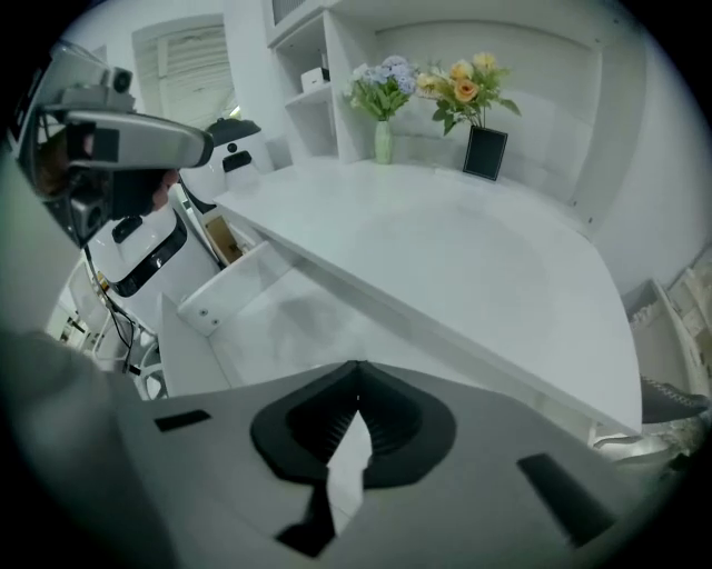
So how far away from us is point (490, 338) in this picture? No need to be exact. 10 cm from the camera.
Work out whether point (418, 221) or point (215, 270) is the more distant one. Point (215, 270), it's more distant.
Between point (460, 159) and point (403, 138), which is at greater depth? Looks like point (403, 138).
What is the depth value of point (346, 219)? No need to be exact. It's about 21 cm away.
For this image, is point (480, 261) less than 37 cm away from the camera? yes
Tell me how far it is between point (490, 338) and point (215, 270). No need to be exact. Just about 124 cm.
